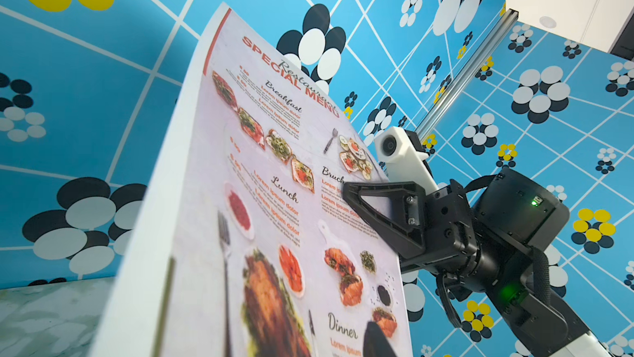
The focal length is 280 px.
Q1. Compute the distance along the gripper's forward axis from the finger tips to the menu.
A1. Around 4.9 centimeters to go.

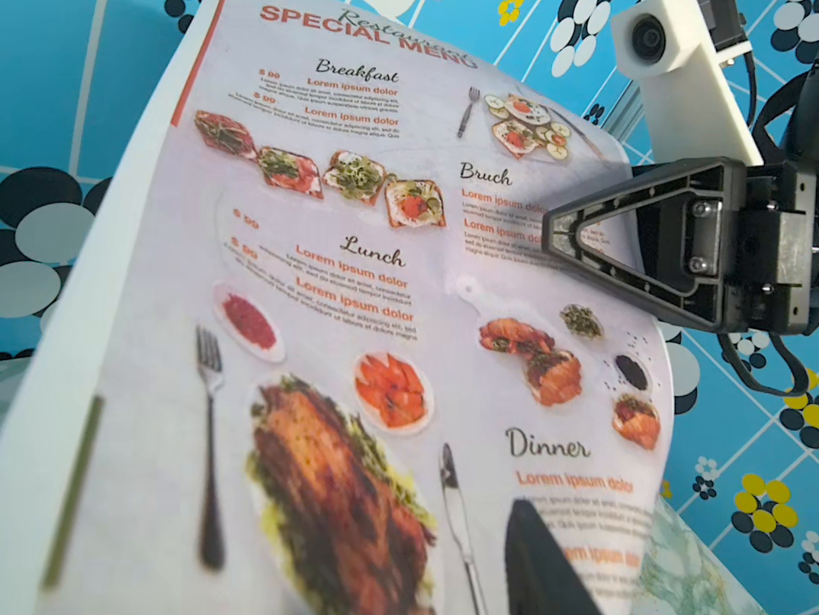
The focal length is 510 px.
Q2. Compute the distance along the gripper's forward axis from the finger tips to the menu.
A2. Around 5.7 centimeters to go.

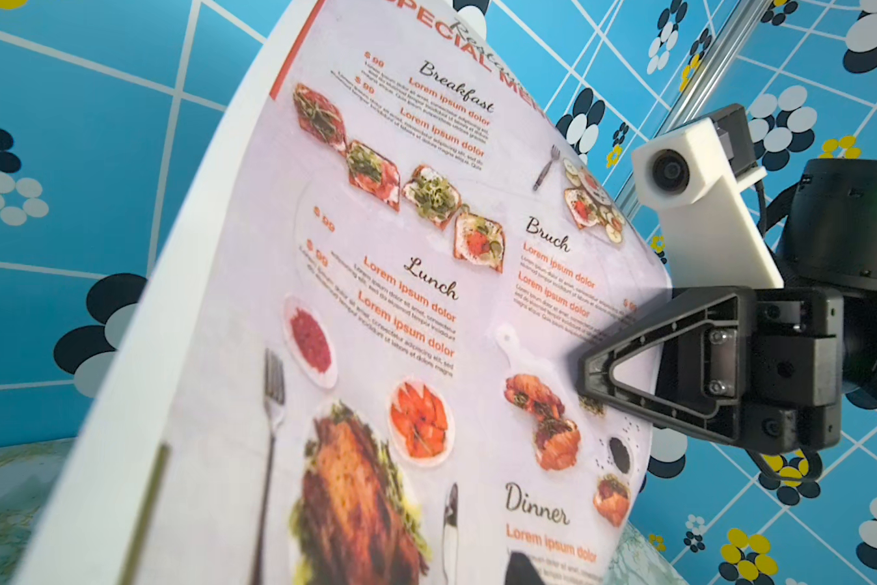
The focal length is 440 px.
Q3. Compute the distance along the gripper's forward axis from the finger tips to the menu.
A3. Around 4.1 centimeters to go.

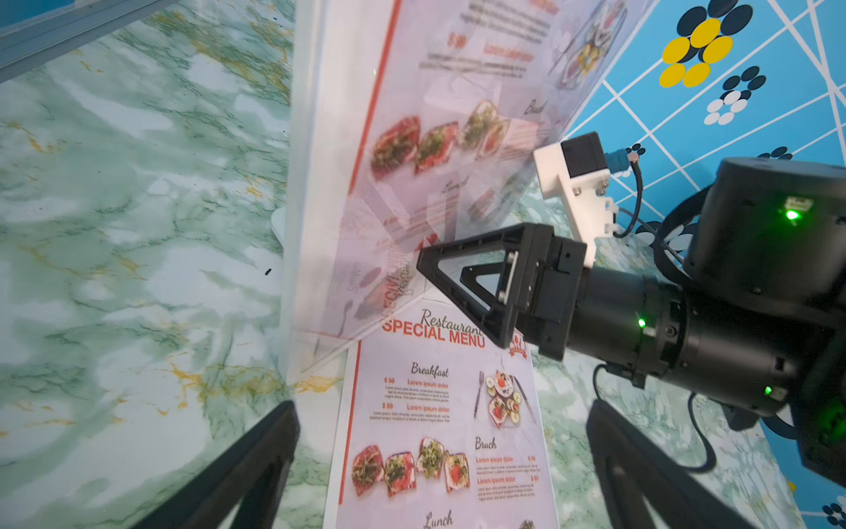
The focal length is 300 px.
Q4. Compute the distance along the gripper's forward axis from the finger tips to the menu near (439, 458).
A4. Around 8.1 centimeters to go.

